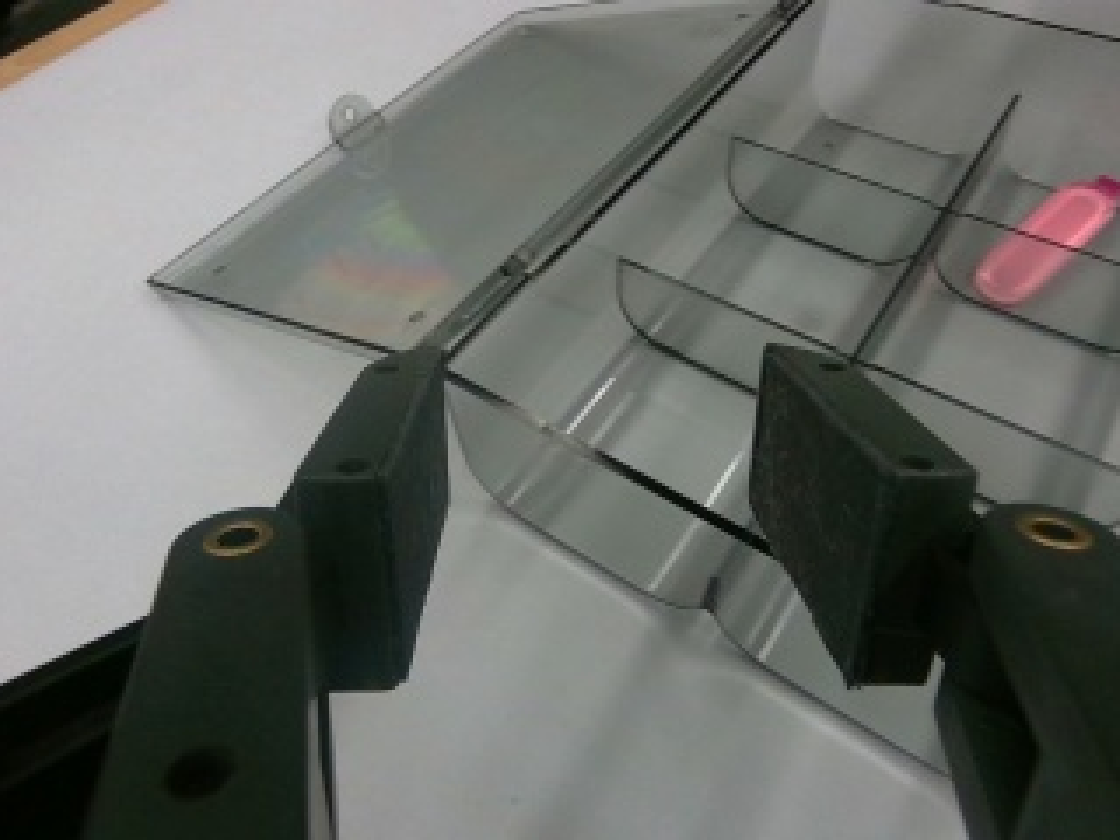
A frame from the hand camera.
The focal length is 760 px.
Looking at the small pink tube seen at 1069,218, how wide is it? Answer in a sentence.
The physical width of the small pink tube seen at 1069,218 comes out to 1.5 centimetres.
